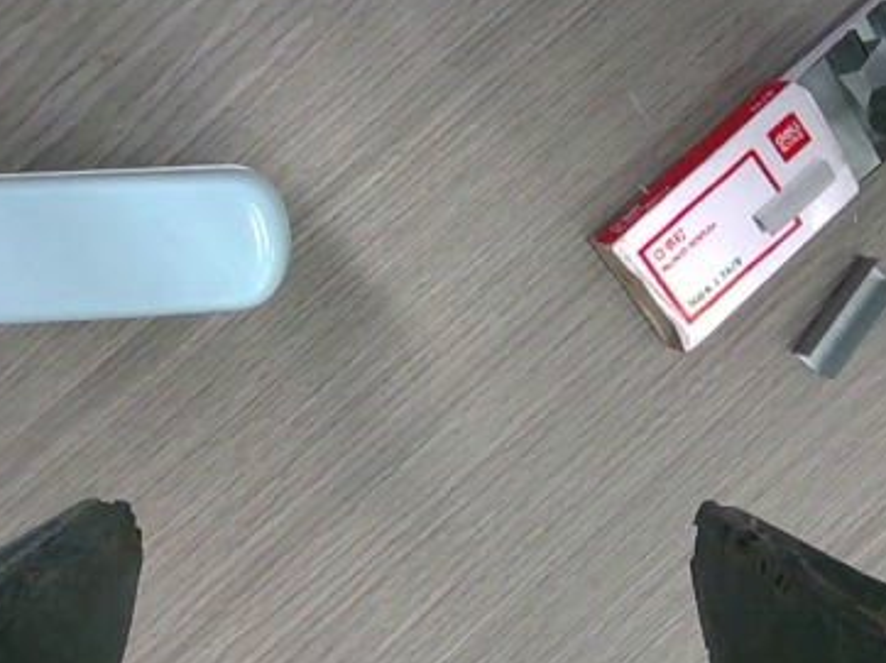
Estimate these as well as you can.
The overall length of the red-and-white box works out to 7.0 centimetres.
